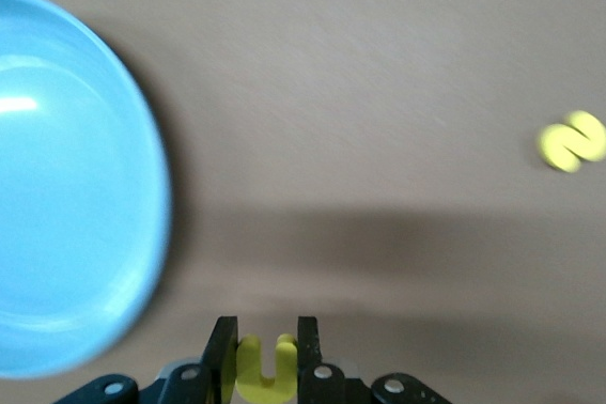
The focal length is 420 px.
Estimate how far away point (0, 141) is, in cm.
22.5
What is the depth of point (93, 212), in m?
0.218
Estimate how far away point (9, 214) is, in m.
0.228
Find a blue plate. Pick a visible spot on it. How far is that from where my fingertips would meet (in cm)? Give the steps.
Where the fingertips would meet: at (265, 340), depth: about 16.4 cm
Blue plate: at (107, 276), depth: about 21.6 cm
Ahead = object depth - fingertip depth = 21.6 - 16.4 = 5.2 cm
Right of the fingertips: about -8.6 cm
Down from the fingertips: about -1.4 cm
Total distance = sqrt(ahead^2 + right^2 + down^2) = sqrt(5.2^2 + (-8.6)^2 + (-1.4)^2) = 10.1 cm
